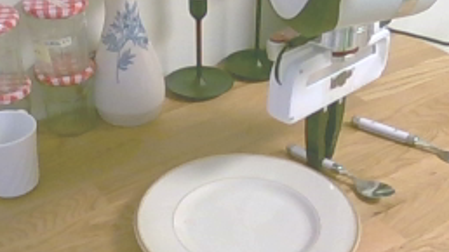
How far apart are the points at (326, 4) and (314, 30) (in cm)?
3.5
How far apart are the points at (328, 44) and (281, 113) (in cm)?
9.4
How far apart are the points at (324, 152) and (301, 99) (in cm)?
11.8
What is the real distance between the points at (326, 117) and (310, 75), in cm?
8.4
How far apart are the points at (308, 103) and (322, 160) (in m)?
0.113
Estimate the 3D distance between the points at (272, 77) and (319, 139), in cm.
13.1
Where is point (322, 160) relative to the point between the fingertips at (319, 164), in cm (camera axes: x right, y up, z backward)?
0.1, 0.4, 2.0
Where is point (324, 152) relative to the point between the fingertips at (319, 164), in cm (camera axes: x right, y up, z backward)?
0.2, 1.4, 2.6
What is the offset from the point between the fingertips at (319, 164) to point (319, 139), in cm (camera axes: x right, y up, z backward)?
-0.8, 2.9, 3.9
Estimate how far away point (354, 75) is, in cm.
84.3
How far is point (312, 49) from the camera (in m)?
0.782
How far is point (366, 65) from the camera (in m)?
0.854
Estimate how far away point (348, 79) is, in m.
0.838
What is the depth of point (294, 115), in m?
0.786
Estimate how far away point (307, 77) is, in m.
0.779
